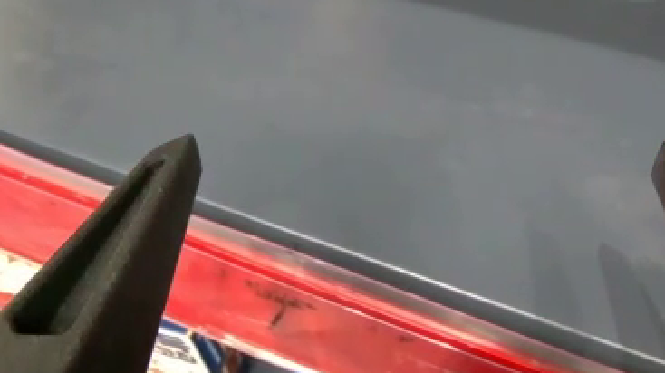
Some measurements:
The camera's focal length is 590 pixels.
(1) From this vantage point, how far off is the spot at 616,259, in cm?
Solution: Somewhere near 16.8 centimetres.
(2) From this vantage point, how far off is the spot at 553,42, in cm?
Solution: Somewhere near 22.5 centimetres.
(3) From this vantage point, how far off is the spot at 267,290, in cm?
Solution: Somewhere near 17.8 centimetres.
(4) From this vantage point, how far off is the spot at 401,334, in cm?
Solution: Somewhere near 16.7 centimetres.
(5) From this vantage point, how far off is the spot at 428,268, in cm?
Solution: Somewhere near 17.1 centimetres.
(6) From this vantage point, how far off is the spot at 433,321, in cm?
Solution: Somewhere near 16.1 centimetres.
